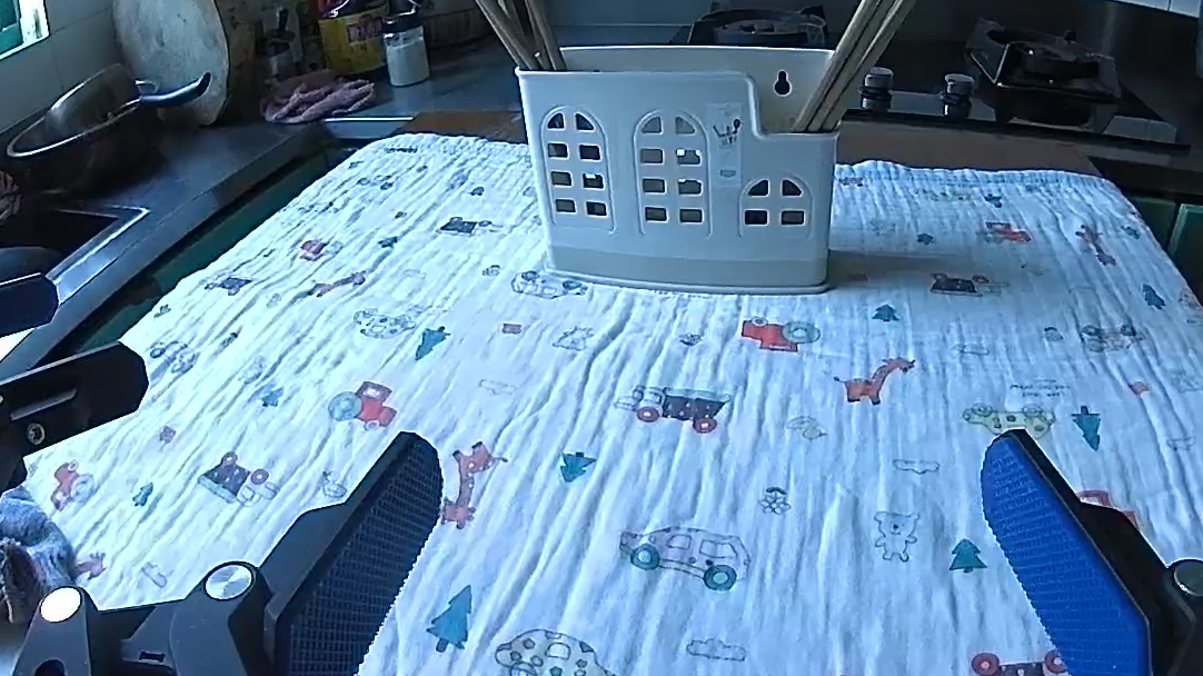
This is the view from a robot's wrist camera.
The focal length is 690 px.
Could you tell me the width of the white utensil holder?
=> 18.8 cm.
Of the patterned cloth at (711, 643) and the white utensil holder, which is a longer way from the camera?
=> The white utensil holder.
